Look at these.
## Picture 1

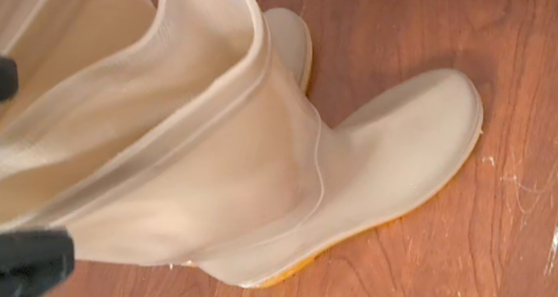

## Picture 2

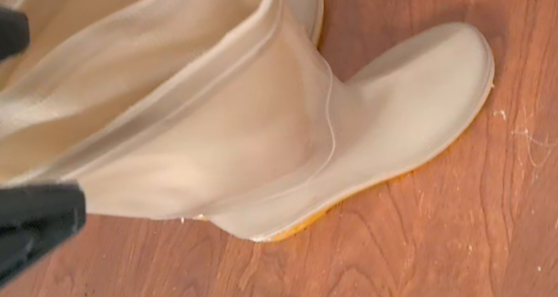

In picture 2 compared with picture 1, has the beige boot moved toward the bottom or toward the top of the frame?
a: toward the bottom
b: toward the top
b
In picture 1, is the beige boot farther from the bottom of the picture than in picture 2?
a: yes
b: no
b
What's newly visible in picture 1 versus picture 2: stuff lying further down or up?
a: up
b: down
a
